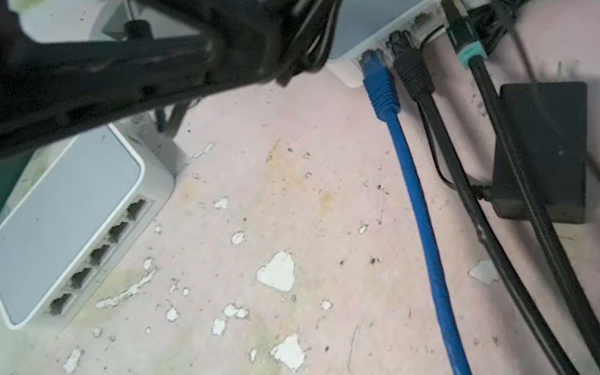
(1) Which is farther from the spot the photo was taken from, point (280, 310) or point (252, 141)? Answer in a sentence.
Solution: The more distant is point (252, 141).
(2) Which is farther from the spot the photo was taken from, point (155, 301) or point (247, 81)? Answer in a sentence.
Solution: The more distant is point (155, 301).
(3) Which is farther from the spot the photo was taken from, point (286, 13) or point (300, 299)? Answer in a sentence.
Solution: The more distant is point (300, 299).
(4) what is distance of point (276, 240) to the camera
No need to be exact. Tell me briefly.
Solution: 0.24 metres.
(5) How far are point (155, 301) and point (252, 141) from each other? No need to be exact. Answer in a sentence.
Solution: It's about 0.09 metres.
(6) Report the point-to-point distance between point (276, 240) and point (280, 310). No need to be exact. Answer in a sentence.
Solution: It's about 0.03 metres.
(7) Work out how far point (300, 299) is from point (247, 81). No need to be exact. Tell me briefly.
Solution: Straight line: 0.13 metres.
